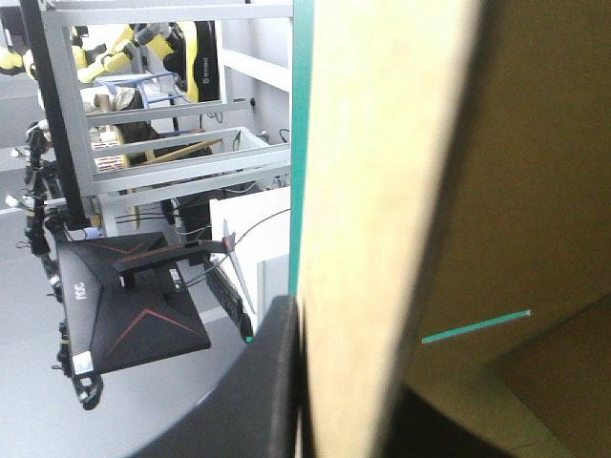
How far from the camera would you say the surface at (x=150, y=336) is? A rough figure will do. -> 5 feet
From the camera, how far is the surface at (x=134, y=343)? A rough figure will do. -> 5 feet
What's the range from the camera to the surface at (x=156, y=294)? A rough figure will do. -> 6 feet
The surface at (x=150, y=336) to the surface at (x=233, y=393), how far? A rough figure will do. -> 6 feet
